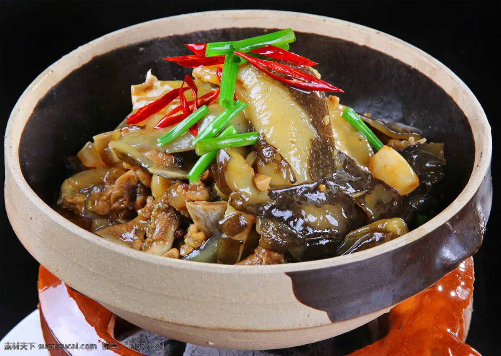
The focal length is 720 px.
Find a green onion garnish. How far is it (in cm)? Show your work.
Position in the image: (250, 42)
Opposite edges: (205, 52), (294, 35)
Size in the image = sqrt((294 - 205)^2 + (52 - 35)^2) = 91 px
True size ≈ 4.6 cm
Distance from the camera = focal length * true size / size in the image = 720 * 4.6 / 91 = 36.4 cm
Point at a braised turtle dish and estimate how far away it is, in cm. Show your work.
Position in the image: (252, 164)
Opposite edges: (69, 161), (441, 164)
Size in the image = sqrt((441 - 69)^2 + (164 - 161)^2) = 372 px
True size ≈ 18.4 cm
Distance from the camera = focal length * true size / size in the image = 720 * 18.4 / 372 = 35.6 cm
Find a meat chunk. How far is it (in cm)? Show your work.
Position in the image: (89, 192)
Opposite edges: (62, 207), (125, 172)
Size in the image = sqrt((125 - 62)^2 + (207 - 172)^2) = 72 px
True size ≈ 3.9 cm
Distance from the camera = focal length * true size / size in the image = 720 * 3.9 / 72 = 39.0 cm
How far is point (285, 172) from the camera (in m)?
0.342
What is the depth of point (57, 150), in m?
0.417
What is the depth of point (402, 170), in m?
0.371
